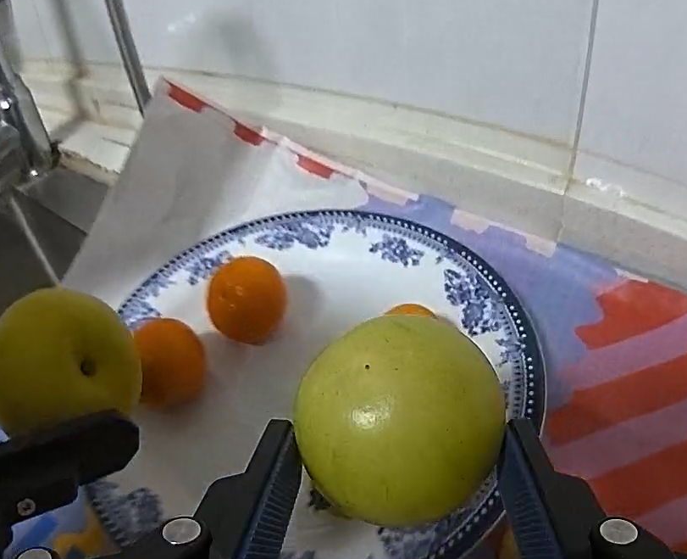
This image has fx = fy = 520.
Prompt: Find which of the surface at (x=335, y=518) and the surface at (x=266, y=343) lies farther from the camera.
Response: the surface at (x=266, y=343)

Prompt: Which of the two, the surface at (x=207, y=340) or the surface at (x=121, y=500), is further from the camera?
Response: the surface at (x=207, y=340)

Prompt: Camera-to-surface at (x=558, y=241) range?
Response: ~26.5 centimetres

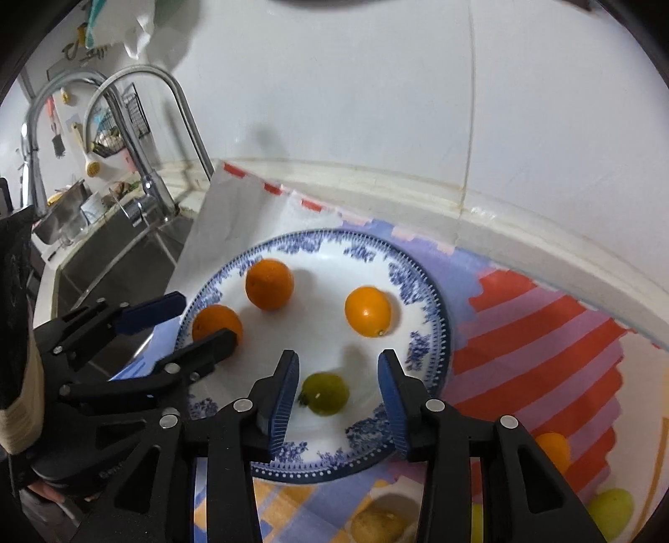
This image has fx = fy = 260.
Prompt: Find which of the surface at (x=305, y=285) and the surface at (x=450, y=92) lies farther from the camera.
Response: the surface at (x=305, y=285)

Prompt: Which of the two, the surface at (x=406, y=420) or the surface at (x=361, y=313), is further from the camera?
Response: the surface at (x=361, y=313)

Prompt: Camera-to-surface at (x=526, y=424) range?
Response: ~11.9 centimetres

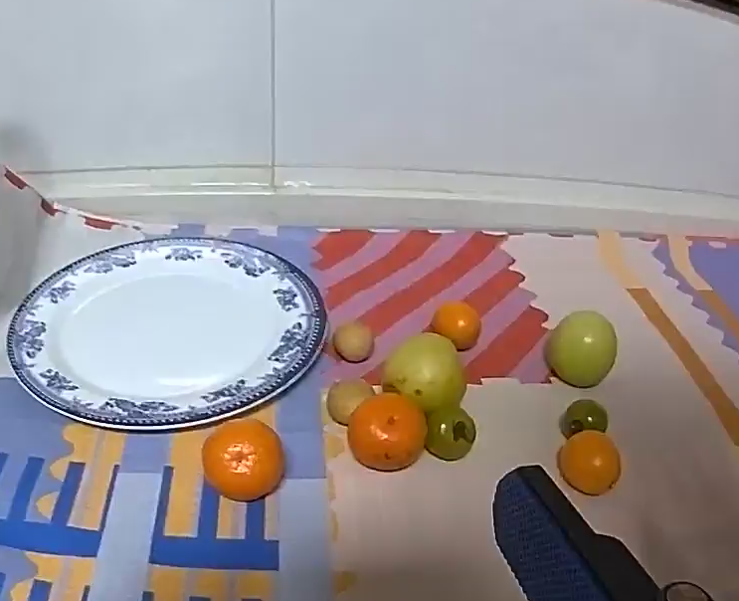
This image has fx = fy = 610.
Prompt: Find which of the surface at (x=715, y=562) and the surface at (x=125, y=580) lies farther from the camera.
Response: the surface at (x=715, y=562)

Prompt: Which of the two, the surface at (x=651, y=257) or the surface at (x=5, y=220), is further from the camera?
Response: the surface at (x=651, y=257)

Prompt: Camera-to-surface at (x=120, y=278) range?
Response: ~44.3 centimetres

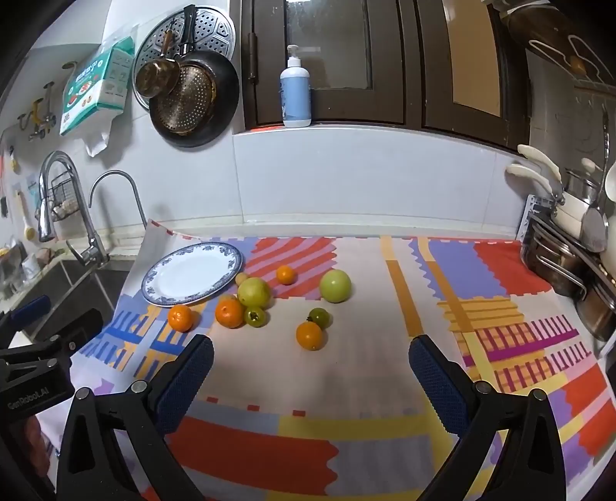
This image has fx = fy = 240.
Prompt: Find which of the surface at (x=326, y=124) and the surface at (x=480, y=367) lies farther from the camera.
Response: the surface at (x=326, y=124)

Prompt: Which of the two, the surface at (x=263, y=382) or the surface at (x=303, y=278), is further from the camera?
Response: the surface at (x=303, y=278)

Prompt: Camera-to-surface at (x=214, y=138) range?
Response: ~41.7 centimetres

